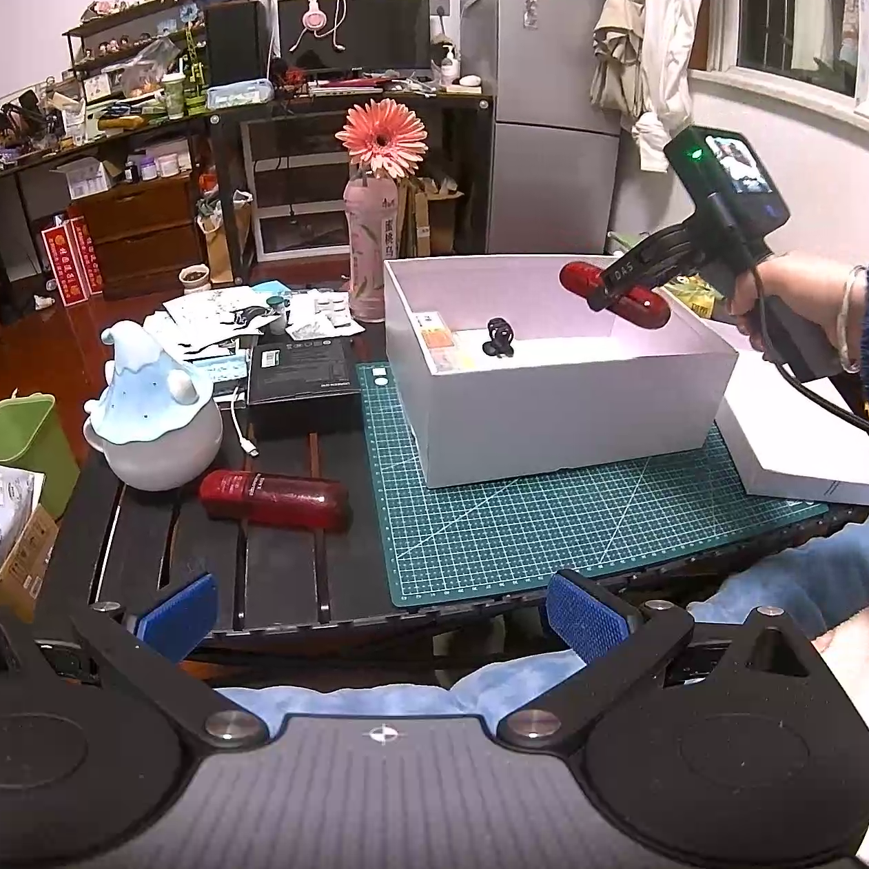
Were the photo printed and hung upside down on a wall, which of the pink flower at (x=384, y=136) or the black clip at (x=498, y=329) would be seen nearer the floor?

the pink flower

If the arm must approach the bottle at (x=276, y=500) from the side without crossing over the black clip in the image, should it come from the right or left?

left

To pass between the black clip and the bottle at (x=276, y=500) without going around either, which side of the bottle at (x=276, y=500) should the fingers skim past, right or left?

right

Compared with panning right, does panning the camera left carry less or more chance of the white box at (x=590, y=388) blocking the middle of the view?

less

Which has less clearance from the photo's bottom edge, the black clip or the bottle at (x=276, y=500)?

the bottle

